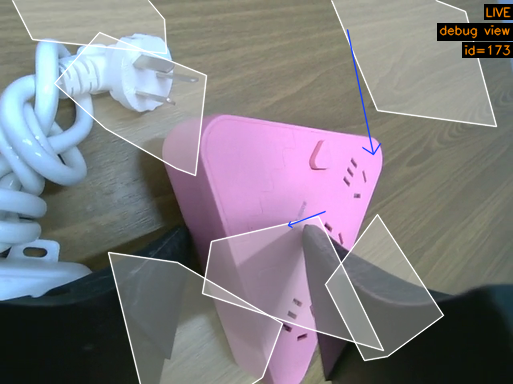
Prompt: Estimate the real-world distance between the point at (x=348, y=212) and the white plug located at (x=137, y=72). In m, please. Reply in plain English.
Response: The 3D distance between the point at (x=348, y=212) and the white plug located at (x=137, y=72) comes to 0.124 m.

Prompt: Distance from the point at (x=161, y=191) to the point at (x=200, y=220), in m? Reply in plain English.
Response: Going straight from the point at (x=200, y=220) to the point at (x=161, y=191) covers 0.037 m.

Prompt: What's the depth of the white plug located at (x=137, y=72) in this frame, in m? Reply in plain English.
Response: In camera coordinates, the white plug located at (x=137, y=72) has a depth of 0.126 m.

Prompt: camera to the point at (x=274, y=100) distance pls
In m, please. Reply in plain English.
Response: Measured from the camera, the point at (x=274, y=100) is 0.189 m away.

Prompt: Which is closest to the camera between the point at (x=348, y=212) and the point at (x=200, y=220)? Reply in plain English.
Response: In this photo, of the point at (x=348, y=212) and the point at (x=200, y=220), the one closer to the camera is the point at (x=200, y=220).

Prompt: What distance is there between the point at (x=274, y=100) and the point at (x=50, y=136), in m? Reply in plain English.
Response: A straight line from the point at (x=274, y=100) to the point at (x=50, y=136) would be 0.121 m long.

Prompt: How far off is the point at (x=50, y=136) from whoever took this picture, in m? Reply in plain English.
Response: The image puts the point at (x=50, y=136) at a depth of 0.108 m.

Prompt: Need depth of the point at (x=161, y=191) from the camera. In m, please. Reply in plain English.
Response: Looking through the camera, the point at (x=161, y=191) is about 0.150 m away.

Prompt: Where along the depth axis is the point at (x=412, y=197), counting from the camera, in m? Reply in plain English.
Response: In this image, the depth of the point at (x=412, y=197) is roughly 0.261 m.

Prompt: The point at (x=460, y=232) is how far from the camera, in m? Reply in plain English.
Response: The point at (x=460, y=232) is at a depth of 0.304 m.

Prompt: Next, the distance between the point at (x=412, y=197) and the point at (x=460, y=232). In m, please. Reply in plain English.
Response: The direct distance between the point at (x=412, y=197) and the point at (x=460, y=232) works out to 0.088 m.

